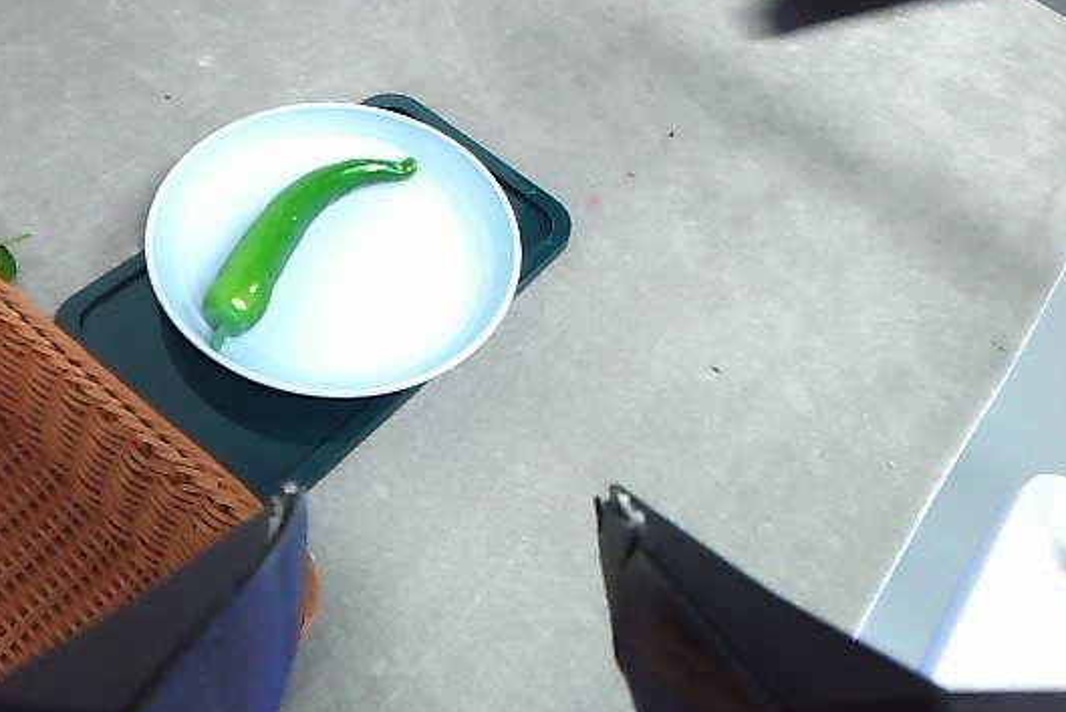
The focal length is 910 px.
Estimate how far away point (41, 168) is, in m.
0.535
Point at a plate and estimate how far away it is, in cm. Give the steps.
Pixel: (397, 281)
Edge pixels: (146, 250), (518, 250)
Size in the image = 518 - 146 = 372 px
Actual size ≈ 20.4 cm
Depth = focal length × actual size / size in the image = 910 × 20.4 / 372 = 49.9 cm
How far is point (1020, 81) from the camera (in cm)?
70.3
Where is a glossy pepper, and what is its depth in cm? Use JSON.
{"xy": [236, 297], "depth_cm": 46.5}
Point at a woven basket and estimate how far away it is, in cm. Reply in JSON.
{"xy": [1, 495], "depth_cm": 41.1}
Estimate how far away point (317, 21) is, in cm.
63.9
